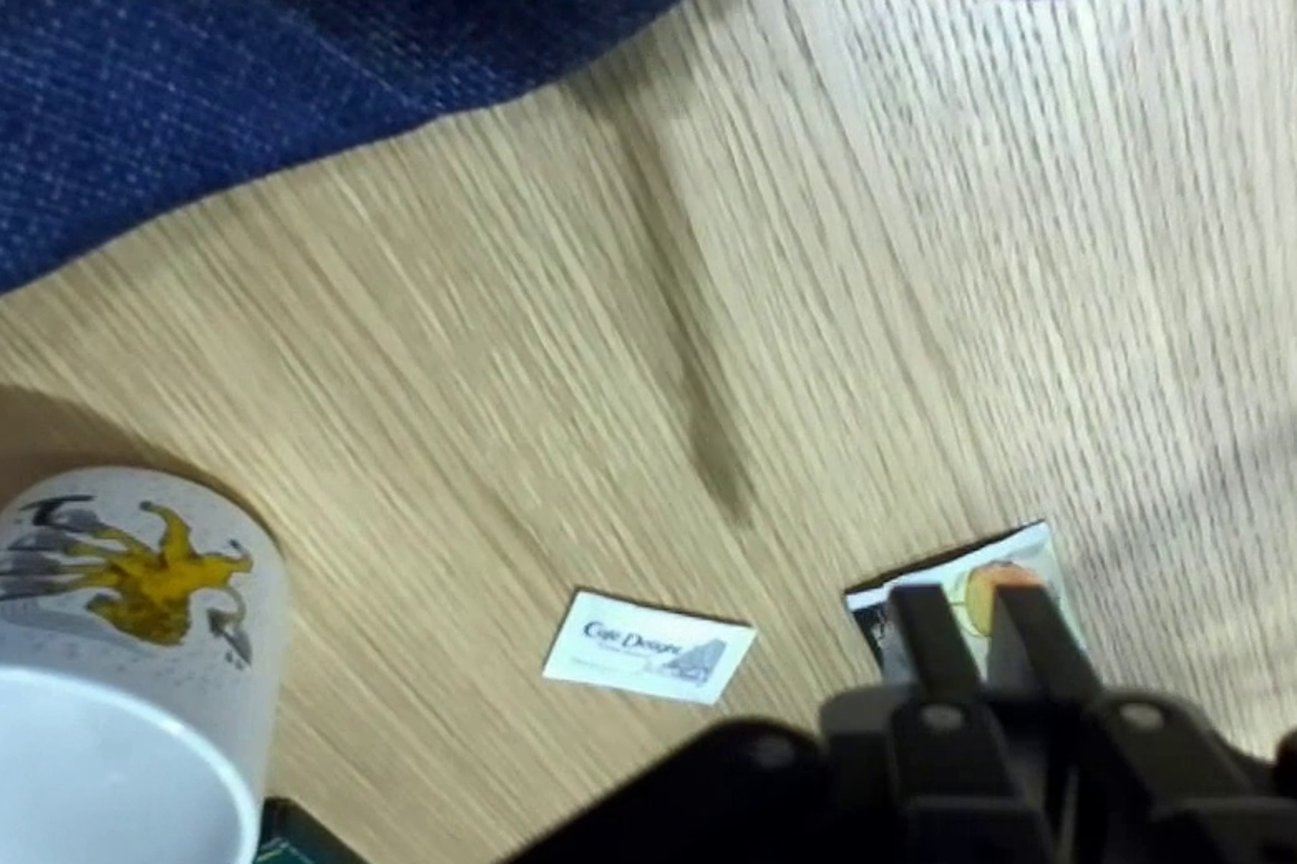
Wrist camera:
**Question:** To bring the white card at column 636, row 649 into the middle of the view after focusing on the white mug, should I tell the operator to pan right or left?
A: right B: left
**Answer:** A

**Question:** If the wrist camera rolled 180 degrees about its lens axis, on which side of the white card at column 636, row 649 would the white mug appear, right or left?
A: right B: left
**Answer:** A

